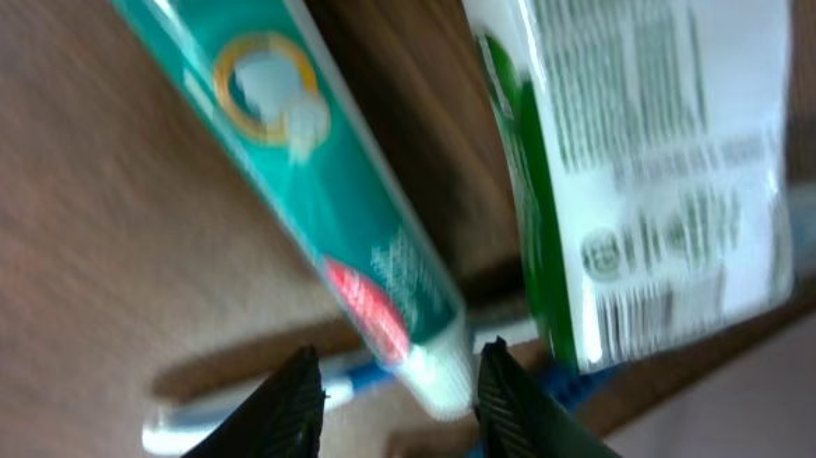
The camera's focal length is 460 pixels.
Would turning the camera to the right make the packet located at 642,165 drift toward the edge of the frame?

no

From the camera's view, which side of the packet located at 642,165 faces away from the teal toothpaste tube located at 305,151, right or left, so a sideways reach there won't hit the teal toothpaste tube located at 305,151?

right

